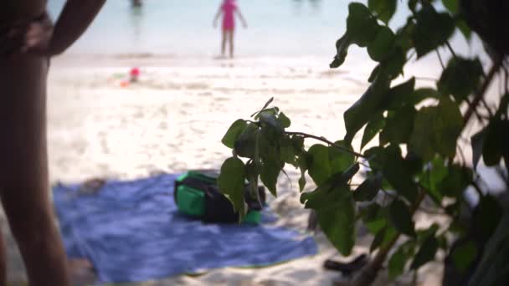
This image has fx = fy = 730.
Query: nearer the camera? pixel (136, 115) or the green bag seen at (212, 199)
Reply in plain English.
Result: The green bag seen at (212, 199).
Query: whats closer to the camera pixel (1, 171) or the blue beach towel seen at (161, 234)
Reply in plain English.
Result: Pretty sure it's pixel (1, 171).
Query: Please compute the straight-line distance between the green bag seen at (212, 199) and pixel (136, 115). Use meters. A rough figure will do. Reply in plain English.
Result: Around 1.0 meters.
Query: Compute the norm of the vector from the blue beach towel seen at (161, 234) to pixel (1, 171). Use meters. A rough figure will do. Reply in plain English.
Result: Best guess: 1.3 meters.
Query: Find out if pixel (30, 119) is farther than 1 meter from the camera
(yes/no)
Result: Yes.
